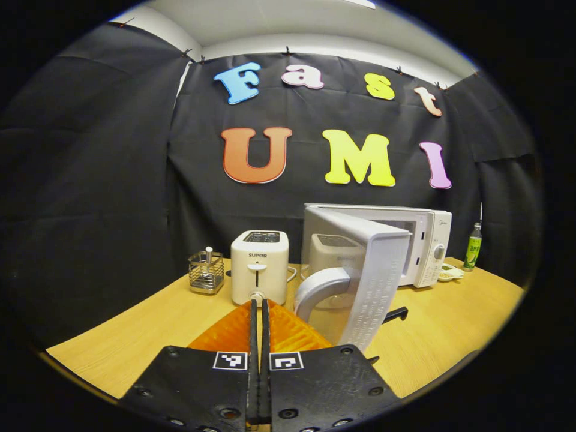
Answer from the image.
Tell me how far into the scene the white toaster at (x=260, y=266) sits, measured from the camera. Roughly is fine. Estimated at 0.35 metres.
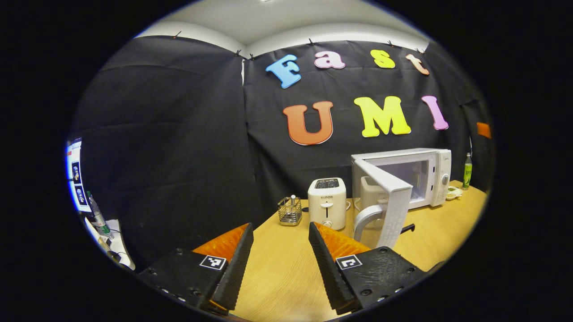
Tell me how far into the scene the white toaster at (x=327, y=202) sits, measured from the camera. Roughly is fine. Estimated at 0.39 metres.
